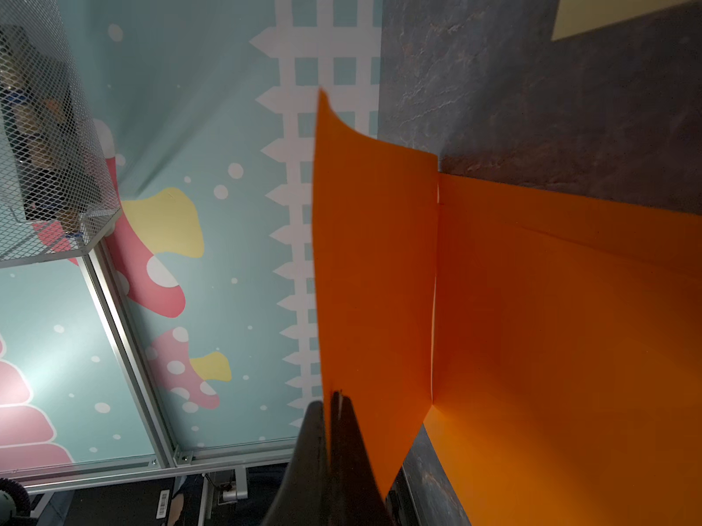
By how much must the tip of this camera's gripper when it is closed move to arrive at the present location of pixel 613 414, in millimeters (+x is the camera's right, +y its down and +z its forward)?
(96, 0, 13)

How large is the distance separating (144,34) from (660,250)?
0.476m

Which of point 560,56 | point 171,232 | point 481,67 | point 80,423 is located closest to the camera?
point 560,56

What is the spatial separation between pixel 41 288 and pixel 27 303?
0.131 ft

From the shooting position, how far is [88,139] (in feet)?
1.005

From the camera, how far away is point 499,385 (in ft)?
0.552

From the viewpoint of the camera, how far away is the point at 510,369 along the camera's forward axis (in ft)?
0.519

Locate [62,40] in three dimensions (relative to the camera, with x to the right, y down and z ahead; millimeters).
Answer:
(-305, -219, 279)

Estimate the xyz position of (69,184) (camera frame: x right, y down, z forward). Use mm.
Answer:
(-276, -72, 264)

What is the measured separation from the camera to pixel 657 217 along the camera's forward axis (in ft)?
0.301

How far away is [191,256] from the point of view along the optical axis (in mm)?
446

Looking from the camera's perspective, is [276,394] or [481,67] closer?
[481,67]

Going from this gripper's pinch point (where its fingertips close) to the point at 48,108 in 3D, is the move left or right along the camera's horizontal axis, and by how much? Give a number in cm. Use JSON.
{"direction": "left", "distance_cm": 26.9}

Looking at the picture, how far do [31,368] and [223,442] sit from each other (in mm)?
378

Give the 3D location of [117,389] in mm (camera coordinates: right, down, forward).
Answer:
(-446, 226, 531)

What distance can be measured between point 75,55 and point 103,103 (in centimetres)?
5.0

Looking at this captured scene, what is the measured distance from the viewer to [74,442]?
0.568 metres

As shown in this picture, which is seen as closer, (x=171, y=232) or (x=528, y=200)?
(x=528, y=200)

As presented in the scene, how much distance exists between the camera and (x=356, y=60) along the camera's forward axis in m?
0.378

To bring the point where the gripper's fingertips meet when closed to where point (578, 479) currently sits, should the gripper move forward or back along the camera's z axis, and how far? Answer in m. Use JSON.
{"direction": "forward", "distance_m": 0.029}

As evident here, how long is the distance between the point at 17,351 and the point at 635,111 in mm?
782

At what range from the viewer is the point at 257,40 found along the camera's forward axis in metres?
0.348

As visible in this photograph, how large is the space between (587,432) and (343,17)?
427 millimetres

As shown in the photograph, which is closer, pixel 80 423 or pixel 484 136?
pixel 484 136

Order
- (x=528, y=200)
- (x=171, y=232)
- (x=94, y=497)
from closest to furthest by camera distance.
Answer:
1. (x=528, y=200)
2. (x=171, y=232)
3. (x=94, y=497)

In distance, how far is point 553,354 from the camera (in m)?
0.132

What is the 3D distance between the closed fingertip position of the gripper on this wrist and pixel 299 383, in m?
0.542
